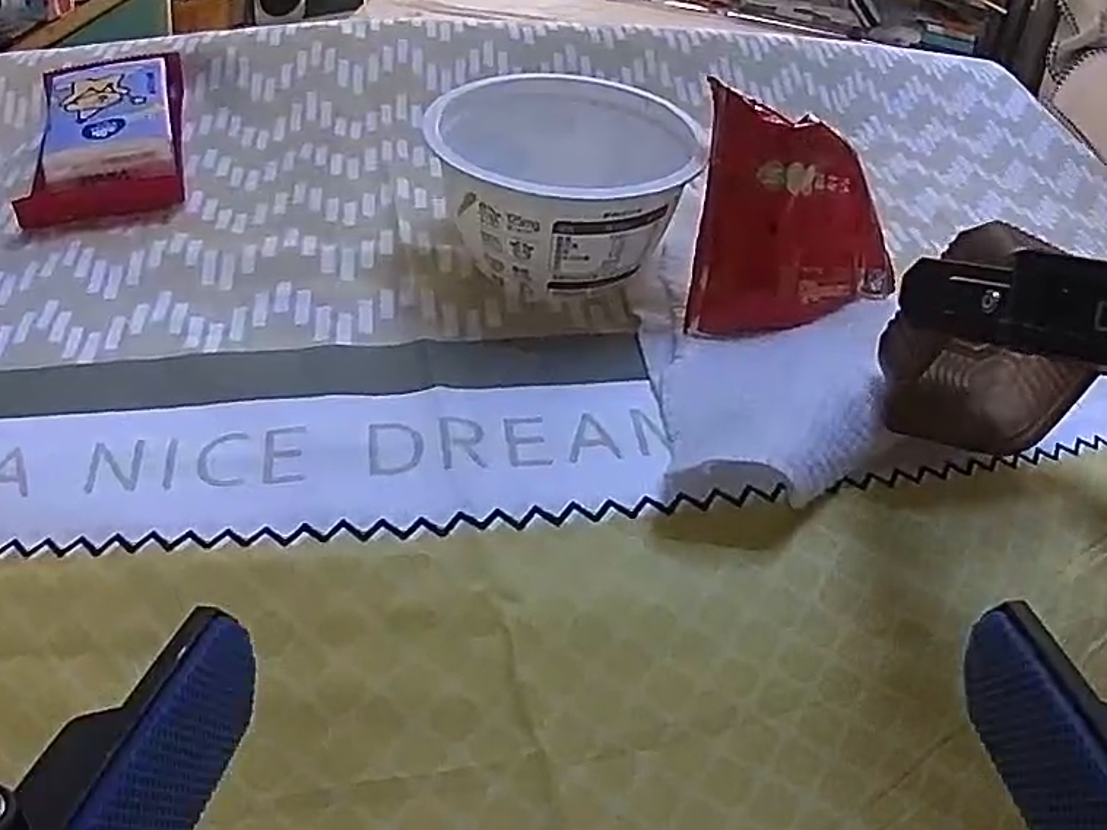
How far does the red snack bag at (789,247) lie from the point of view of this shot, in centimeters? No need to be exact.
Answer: 29 centimeters.
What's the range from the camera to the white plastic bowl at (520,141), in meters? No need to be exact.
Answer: 0.32 meters.
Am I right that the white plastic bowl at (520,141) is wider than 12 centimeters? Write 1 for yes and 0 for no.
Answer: 0
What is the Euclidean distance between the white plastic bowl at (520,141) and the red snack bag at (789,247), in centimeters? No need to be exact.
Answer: 11 centimeters.
